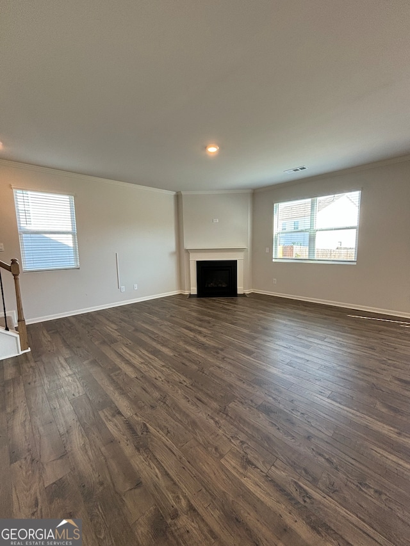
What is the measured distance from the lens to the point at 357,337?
3041 millimetres

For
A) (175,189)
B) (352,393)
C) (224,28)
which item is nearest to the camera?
(224,28)

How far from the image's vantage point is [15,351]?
2744 millimetres

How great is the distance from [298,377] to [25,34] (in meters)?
3.40

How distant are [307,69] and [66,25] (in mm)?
1710

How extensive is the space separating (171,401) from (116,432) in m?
0.46

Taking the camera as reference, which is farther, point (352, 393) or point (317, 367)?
point (317, 367)

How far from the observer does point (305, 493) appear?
115cm

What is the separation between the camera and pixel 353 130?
271 centimetres

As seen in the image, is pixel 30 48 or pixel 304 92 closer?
pixel 30 48

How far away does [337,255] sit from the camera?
4.49 m

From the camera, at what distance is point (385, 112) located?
2.34m

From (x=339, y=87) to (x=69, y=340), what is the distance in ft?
13.8

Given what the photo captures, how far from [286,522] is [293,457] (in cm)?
36

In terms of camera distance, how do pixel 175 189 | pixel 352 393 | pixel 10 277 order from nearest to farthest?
pixel 352 393
pixel 10 277
pixel 175 189

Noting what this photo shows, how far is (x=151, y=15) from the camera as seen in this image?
134 cm

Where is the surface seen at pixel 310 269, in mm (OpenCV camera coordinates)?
(2318, -70, 4871)

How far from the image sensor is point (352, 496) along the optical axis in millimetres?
1139

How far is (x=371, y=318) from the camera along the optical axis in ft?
12.4

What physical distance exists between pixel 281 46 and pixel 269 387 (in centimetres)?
268

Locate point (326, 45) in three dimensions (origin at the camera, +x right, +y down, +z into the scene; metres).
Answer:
(0.85, -1.59, 1.55)

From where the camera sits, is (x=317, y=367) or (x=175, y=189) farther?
(x=175, y=189)

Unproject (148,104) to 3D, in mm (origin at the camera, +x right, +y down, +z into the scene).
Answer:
(-543, -1637, 2145)
